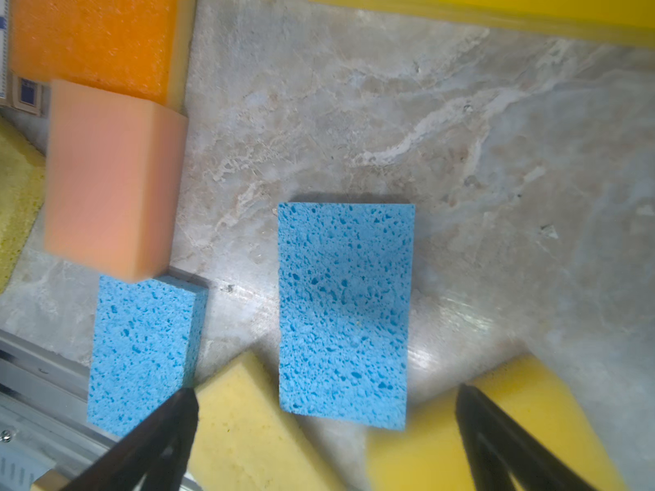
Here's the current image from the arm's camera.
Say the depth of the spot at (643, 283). 14.1 cm.
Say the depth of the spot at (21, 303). 22.4 cm.
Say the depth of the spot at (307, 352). 16.3 cm.
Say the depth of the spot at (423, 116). 15.2 cm.
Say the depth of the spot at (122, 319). 18.9 cm.
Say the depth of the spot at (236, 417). 16.5 cm.
